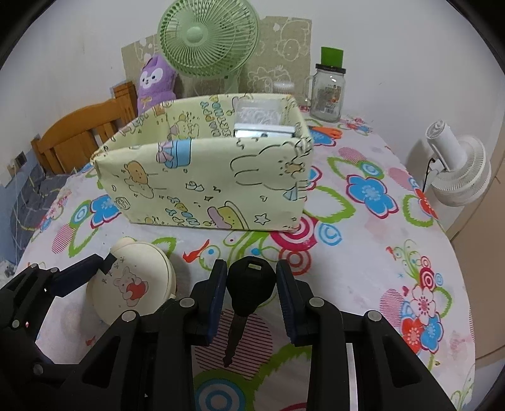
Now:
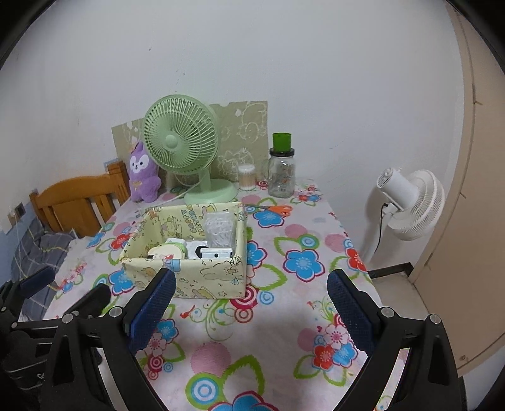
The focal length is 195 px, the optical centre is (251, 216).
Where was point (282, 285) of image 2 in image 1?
[350, 217]
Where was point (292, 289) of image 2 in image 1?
[364, 225]
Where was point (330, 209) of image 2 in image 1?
[384, 143]
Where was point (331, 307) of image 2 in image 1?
[415, 259]
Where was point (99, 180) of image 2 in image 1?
[103, 107]
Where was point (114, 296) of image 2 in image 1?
[91, 229]
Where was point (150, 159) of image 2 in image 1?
[164, 71]
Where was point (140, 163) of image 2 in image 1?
[152, 77]
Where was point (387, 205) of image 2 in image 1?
[434, 160]
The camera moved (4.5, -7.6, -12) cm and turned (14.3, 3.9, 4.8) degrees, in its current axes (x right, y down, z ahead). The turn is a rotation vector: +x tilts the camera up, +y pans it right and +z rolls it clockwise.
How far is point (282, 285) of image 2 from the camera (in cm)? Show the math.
In image 1: (350, 217)
Lens distortion: too large to triangulate
Estimated depth: about 31.9 cm
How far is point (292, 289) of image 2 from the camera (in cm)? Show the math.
In image 1: (364, 225)
Lens distortion: too large to triangulate
Estimated depth: about 30.9 cm
